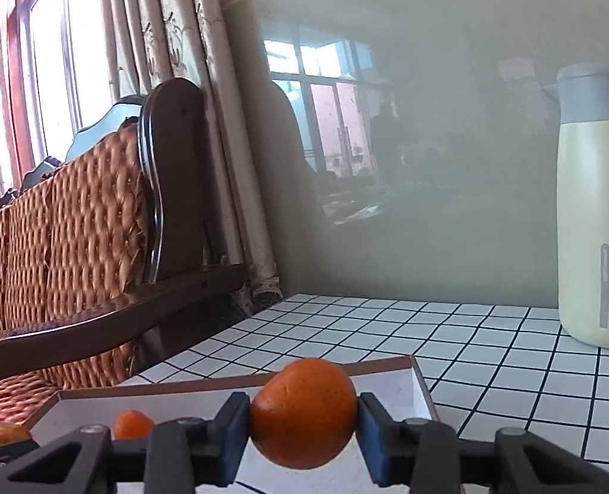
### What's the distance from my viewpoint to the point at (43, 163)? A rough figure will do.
1152 millimeters.

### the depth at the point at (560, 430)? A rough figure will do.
260 millimeters.

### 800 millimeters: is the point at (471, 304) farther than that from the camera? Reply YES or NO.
NO.

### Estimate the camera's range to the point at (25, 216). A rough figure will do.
1129 millimeters.

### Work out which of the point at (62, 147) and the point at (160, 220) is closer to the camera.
The point at (160, 220).

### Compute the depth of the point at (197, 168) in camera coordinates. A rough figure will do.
736 millimeters.

